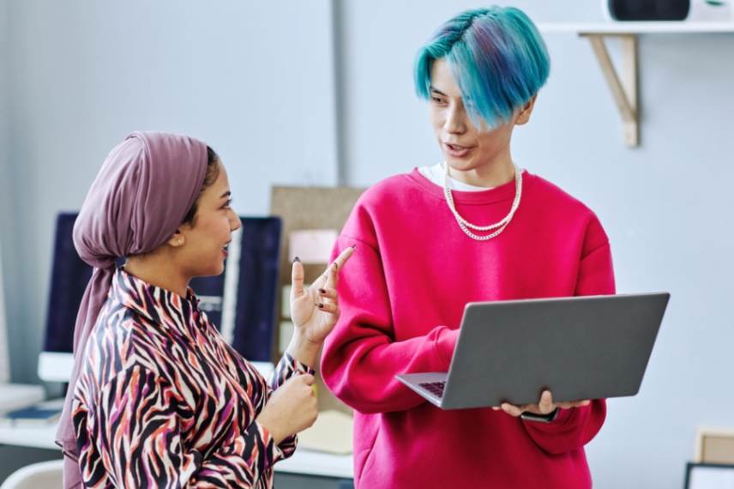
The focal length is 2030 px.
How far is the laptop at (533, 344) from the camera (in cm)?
292.9
